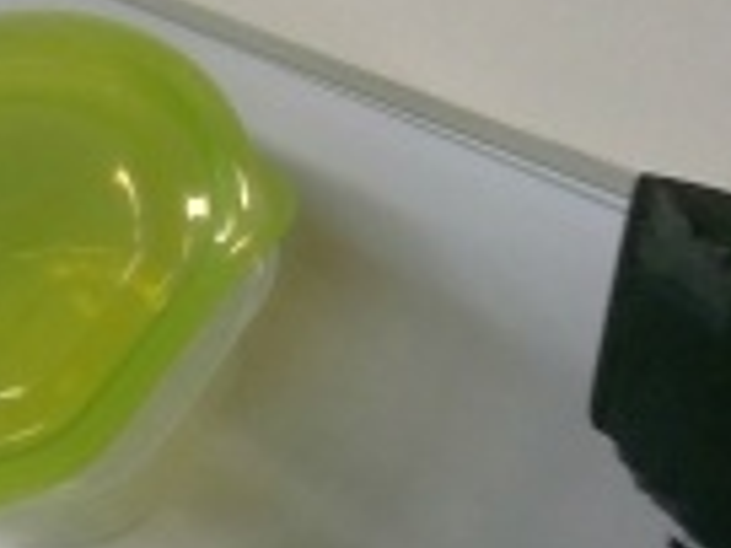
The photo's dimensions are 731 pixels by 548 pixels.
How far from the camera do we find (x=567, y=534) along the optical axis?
0.222 metres

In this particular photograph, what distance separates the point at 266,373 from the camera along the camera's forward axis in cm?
24.6

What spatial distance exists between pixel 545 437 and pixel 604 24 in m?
0.092

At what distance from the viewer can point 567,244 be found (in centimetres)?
25.4

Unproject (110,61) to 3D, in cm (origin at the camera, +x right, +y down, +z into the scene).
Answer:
(-4.7, -4.0, 21.5)

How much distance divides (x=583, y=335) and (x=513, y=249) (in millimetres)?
23

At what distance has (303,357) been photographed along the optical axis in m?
0.247

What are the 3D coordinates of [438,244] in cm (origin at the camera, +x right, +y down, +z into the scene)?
(1.4, -0.7, 25.7)

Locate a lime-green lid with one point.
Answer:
(2, 255)

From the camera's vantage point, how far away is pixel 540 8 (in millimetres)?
271

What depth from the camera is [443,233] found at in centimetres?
25.8

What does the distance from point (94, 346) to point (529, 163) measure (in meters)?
0.112

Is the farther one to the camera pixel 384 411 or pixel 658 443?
pixel 384 411

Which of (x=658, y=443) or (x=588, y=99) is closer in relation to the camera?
(x=658, y=443)

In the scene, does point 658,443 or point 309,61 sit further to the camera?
point 309,61

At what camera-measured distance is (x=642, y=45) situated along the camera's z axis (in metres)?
0.261

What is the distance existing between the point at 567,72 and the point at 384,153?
4.2 cm

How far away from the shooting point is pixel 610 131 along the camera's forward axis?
9.87 inches
